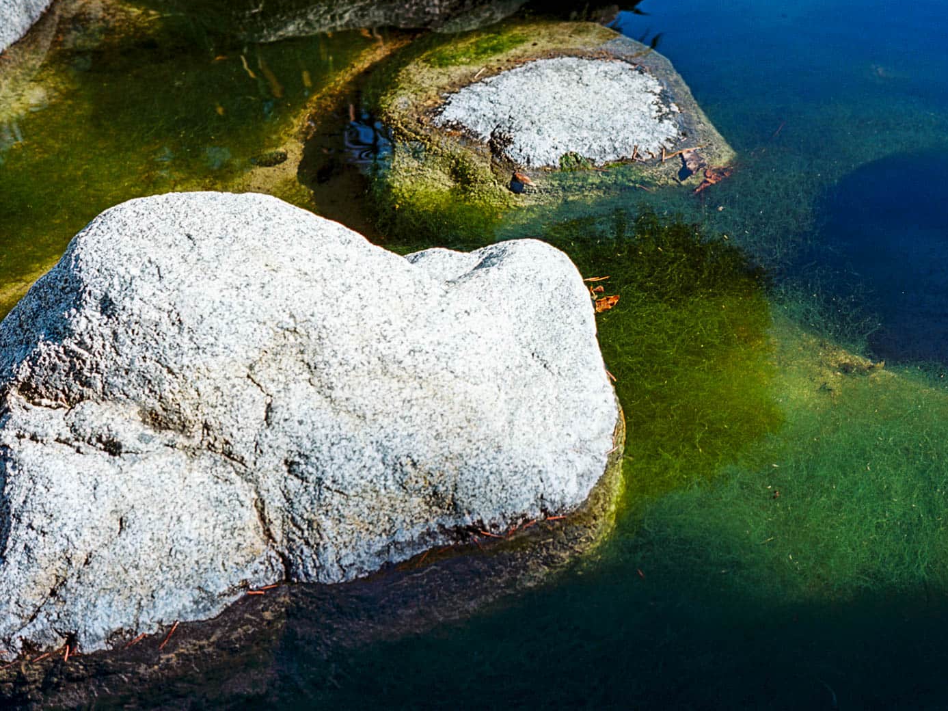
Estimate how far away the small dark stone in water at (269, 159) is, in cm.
429.3
